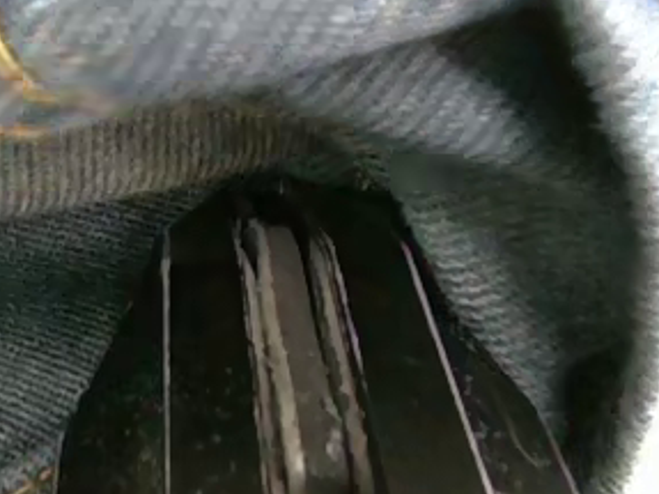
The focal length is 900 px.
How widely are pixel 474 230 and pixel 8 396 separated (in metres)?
0.05

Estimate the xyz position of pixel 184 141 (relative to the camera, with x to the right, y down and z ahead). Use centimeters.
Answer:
(-1.2, -0.9, 7.3)

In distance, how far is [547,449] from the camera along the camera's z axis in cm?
6.6

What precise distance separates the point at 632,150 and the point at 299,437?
0.097 ft

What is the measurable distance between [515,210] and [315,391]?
0.071 ft

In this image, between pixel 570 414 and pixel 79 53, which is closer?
pixel 79 53

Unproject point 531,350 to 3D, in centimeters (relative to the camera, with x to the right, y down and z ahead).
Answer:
(1.7, 0.8, 8.0)

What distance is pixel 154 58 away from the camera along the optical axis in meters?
0.06

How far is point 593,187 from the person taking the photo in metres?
0.07

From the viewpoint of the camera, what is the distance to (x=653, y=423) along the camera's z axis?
0.259 feet

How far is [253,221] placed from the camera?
0.252 feet

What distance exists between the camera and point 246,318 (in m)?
0.07

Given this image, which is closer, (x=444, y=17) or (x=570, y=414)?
(x=444, y=17)

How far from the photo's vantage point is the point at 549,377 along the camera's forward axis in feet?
0.27

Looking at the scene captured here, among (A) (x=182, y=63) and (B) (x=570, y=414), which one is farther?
(B) (x=570, y=414)

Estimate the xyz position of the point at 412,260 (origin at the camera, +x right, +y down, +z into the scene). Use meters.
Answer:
(0.006, 0.001, 0.075)

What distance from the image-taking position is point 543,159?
0.07 m

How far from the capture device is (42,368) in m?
0.09

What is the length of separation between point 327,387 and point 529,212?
0.070 ft
